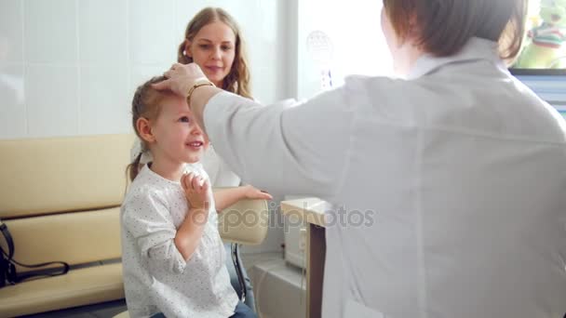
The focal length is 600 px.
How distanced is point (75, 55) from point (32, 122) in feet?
1.06

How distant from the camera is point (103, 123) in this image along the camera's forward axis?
8.41 feet

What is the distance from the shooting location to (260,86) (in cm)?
301

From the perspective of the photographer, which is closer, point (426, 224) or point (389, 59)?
point (426, 224)

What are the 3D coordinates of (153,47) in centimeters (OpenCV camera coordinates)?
(-58, -49, 268)

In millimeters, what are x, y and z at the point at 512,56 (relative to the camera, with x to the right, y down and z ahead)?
(407, -183, 1069)

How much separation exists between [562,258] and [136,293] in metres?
0.97

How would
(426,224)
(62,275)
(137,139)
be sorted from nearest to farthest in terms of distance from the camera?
1. (426,224)
2. (137,139)
3. (62,275)

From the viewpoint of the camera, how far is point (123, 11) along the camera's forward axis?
8.45ft

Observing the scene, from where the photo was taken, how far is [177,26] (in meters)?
2.72

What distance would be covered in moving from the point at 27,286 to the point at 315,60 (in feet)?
5.27

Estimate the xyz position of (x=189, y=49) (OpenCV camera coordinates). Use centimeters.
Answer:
(-33, -39, 212)

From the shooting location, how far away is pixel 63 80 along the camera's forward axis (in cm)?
246

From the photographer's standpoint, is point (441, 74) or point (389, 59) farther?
point (389, 59)

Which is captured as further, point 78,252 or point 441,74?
point 78,252

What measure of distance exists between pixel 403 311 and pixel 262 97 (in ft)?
7.11

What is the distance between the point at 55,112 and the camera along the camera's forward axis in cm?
246

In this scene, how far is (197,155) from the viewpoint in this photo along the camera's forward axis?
154 cm

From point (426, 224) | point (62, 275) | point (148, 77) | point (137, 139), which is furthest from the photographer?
point (148, 77)

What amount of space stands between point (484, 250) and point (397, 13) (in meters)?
0.40

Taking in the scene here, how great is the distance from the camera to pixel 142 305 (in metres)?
1.49

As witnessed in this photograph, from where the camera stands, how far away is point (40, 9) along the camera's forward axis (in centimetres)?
239

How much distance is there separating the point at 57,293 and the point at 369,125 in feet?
4.94
